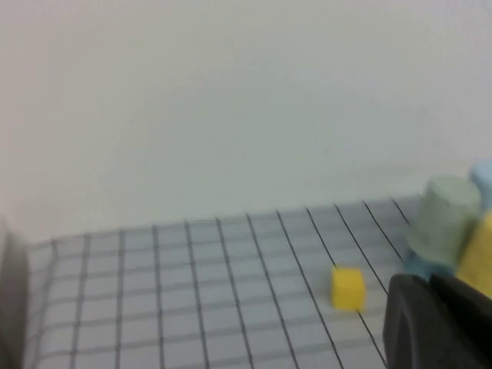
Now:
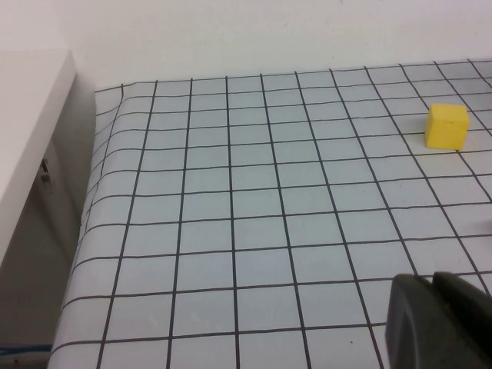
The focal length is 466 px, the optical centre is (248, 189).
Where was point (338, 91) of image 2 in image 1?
[257, 244]
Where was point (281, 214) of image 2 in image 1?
out of view
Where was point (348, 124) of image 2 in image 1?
[266, 283]
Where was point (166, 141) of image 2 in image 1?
[97, 310]
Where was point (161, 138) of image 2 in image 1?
[93, 305]
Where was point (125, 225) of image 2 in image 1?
out of view
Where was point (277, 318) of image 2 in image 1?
out of view
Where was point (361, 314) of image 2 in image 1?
out of view
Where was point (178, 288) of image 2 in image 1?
out of view
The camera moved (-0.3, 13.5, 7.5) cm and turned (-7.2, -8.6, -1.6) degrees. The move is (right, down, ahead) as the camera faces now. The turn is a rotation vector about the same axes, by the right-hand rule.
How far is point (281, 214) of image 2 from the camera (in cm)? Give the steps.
Match in image 1: out of view, so can't triangulate
Depth ~ 47.2 cm
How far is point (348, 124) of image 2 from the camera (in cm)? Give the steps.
Match in image 1: (266, 283)
Lens distortion: small
Without the rotation = (266, 283) rotated by (7.2, 8.6, 1.6) degrees = (334, 226)
Disparity in y = 226 - 124 = 102 px
Pixels from centre = 226 - 189 = 37 px
Depth = (focal length * move down - pixels from centre * move ahead) / disparity = (466 * 13.5 - 37 * 7.5) / 102 = (6291 - 277.5) / 102 = 6013.5 / 102 = 59.0 cm
